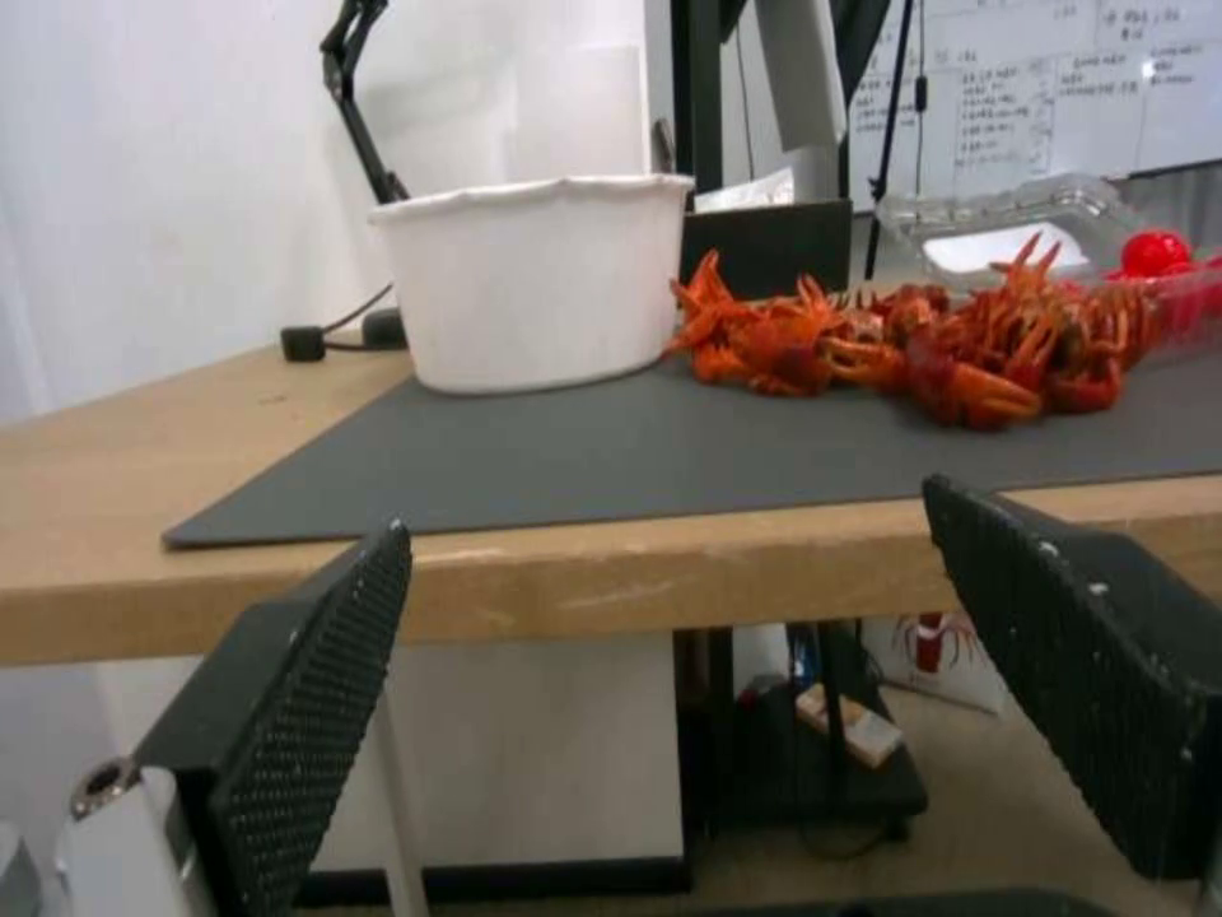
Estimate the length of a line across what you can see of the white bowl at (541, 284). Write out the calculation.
Actual span ≈ 17.7 cm
Edge pixels: (399, 300), (677, 269)
Apparent span = √((677 − 399)² + (300 − 269)²) = 280 px
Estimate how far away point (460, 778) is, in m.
1.017
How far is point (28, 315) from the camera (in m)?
0.853
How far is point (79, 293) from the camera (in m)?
0.848
